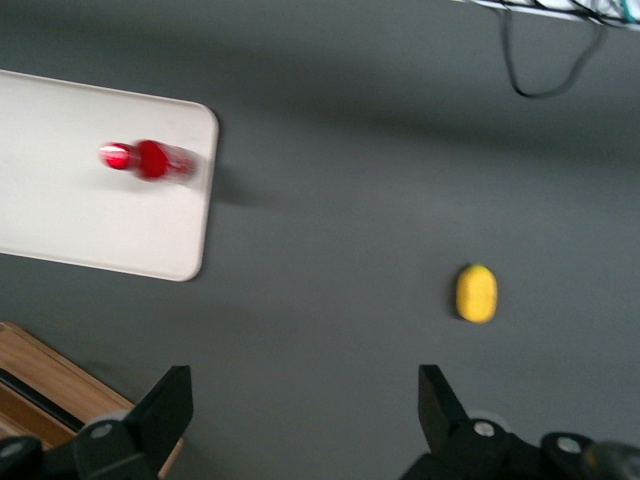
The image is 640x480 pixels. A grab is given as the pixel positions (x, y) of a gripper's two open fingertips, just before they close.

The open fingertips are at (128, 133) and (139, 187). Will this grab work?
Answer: Yes

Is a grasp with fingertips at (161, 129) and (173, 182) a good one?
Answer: No

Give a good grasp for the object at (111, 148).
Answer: [[123, 134], [145, 184]]

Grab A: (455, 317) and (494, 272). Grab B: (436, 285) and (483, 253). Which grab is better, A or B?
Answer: A

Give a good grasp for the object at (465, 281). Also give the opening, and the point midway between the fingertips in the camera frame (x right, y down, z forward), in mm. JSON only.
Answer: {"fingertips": [[445, 299], [498, 292]], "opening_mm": 80, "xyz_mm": [223, 83, 580]}

